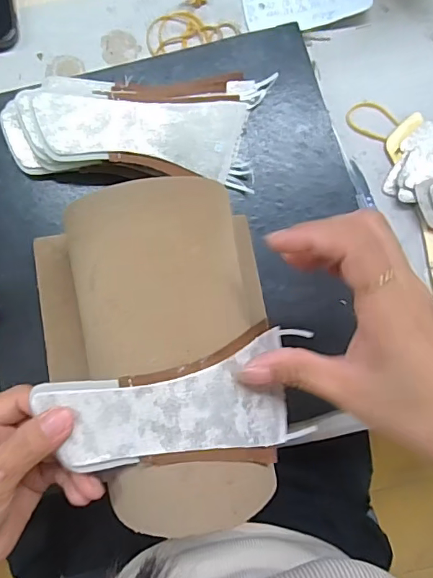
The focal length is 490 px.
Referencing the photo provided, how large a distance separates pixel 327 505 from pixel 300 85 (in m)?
0.362

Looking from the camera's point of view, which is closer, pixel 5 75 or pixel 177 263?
pixel 177 263

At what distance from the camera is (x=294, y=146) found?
0.395 metres

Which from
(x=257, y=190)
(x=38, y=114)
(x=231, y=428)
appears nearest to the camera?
(x=231, y=428)

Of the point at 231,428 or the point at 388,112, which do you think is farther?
the point at 388,112

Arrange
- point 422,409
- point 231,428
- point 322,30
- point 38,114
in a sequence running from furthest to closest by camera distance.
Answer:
point 322,30, point 38,114, point 231,428, point 422,409

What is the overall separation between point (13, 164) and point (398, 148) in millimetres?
311

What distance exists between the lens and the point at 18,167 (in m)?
0.358

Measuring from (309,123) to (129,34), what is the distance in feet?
0.542

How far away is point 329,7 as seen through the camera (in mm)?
425

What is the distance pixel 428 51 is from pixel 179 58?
216mm

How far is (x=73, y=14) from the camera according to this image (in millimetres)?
402

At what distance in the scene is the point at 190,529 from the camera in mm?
243

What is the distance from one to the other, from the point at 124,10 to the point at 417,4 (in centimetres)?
24.8

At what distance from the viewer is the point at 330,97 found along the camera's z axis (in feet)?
1.393

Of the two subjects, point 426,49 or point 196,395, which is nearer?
point 196,395

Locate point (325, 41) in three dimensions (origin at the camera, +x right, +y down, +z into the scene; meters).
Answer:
(0.090, -0.207, 0.426)

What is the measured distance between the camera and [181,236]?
247mm

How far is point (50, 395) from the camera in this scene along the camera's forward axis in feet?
0.836

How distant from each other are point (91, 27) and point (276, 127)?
175 millimetres

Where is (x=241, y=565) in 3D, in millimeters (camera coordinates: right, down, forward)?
(17, 200, 349)

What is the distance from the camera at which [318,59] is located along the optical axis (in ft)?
1.396

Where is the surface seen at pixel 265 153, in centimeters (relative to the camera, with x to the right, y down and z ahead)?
(3.7, -10.6, 39.1)
